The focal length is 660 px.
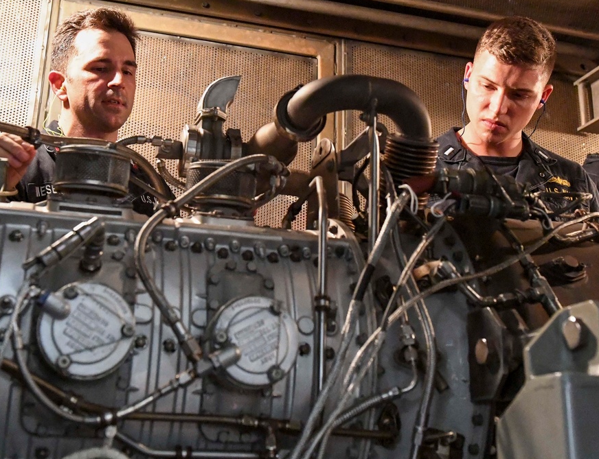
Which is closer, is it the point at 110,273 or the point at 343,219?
the point at 110,273

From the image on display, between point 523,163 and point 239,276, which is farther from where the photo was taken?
point 523,163

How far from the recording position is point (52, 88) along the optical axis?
2.63 m

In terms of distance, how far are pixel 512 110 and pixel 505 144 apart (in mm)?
157

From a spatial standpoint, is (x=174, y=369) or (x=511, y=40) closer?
(x=174, y=369)

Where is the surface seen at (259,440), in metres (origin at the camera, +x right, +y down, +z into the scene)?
(-0.07, 0.36, 1.12)

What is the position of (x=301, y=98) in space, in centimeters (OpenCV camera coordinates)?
(0, -26, 129)

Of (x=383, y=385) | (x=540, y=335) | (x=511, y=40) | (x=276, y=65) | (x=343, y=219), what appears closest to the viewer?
(x=540, y=335)

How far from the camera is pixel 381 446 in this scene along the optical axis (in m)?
1.19

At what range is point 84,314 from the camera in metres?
1.05

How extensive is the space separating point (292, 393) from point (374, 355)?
161 mm

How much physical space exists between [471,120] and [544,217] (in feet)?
4.47

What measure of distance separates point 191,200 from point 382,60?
2.05m

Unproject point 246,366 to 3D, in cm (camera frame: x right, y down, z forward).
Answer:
(-9, 23, 109)

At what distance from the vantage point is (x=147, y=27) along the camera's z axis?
9.43 feet

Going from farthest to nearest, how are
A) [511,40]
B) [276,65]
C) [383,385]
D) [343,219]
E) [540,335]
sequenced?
[276,65], [511,40], [343,219], [383,385], [540,335]

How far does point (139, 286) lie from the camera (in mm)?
1133

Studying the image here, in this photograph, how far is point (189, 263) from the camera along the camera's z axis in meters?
1.19

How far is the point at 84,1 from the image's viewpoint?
2835 mm

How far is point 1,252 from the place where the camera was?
111cm

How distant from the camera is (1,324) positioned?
1.06 m

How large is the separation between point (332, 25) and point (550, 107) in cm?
122

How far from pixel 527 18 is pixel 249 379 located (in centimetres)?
242
